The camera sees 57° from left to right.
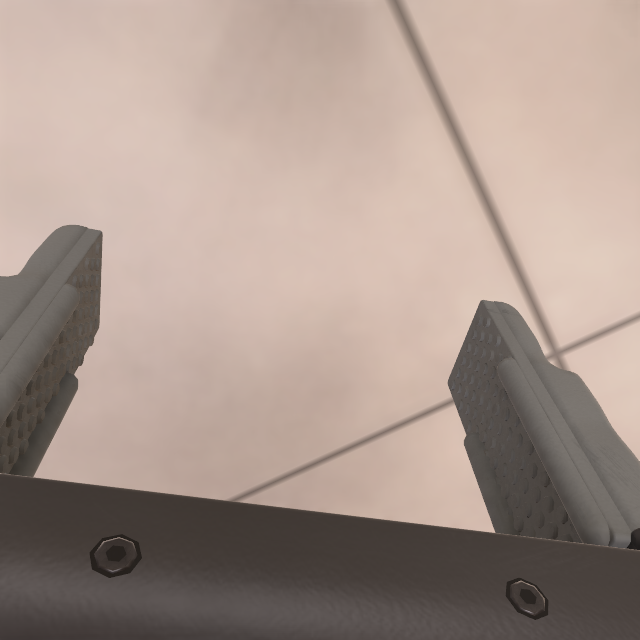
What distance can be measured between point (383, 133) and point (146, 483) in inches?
7.95

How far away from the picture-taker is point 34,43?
0.626 feet

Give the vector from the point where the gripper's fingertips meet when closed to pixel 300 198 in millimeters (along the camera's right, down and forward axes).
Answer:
(0, -44, 67)

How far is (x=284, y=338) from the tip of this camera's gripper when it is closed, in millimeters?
100

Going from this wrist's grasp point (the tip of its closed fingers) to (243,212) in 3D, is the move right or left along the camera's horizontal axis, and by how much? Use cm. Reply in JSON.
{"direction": "left", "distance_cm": 2.1}

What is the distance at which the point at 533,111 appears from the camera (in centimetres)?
20.7

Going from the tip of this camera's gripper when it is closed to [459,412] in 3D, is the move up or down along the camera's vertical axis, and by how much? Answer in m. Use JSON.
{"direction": "down", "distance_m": 0.026}

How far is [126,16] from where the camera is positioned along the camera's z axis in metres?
0.188

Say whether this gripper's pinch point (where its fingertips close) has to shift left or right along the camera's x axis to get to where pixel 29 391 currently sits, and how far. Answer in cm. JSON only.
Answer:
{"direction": "left", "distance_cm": 4.3}

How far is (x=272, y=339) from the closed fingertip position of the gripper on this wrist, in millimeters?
100

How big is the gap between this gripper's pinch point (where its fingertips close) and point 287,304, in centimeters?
9.1

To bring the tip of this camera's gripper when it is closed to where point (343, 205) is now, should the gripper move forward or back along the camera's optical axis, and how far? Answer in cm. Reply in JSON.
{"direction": "forward", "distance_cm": 6.9}

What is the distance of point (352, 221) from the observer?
22.6 centimetres

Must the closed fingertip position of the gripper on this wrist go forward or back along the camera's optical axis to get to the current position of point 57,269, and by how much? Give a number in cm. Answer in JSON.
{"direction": "back", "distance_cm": 3.4}

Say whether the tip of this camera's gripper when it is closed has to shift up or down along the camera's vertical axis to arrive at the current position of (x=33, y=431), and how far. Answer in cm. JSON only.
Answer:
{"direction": "down", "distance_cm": 2.3}

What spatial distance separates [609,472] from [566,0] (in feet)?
0.523

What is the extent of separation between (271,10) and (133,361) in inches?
5.90

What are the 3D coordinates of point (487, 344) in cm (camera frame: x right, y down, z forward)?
(4.1, 0.6, 14.5)

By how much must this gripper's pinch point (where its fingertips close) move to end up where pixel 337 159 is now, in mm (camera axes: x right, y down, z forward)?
(14, -56, 60)

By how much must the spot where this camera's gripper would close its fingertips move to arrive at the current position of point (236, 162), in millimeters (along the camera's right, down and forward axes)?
(-22, -55, 59)
